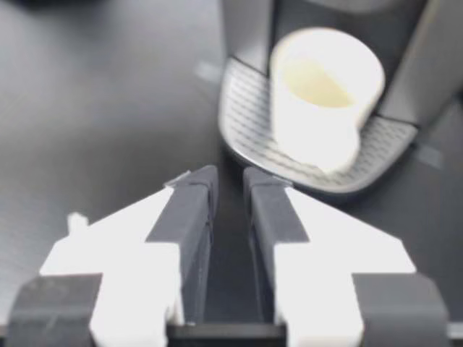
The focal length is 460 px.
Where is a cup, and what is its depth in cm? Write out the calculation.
Location: (327, 76)
Endpoints: (293, 158), (342, 32)
Apparent size = √((342 - 293)² + (158 - 32)²) = 135 px
True size ≈ 11.1 cm
Distance = focal length × true size / apparent size = 460 × 11.1 / 135 = 37.8 cm
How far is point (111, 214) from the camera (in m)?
0.415
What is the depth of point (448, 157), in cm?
44.9
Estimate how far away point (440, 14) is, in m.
0.319
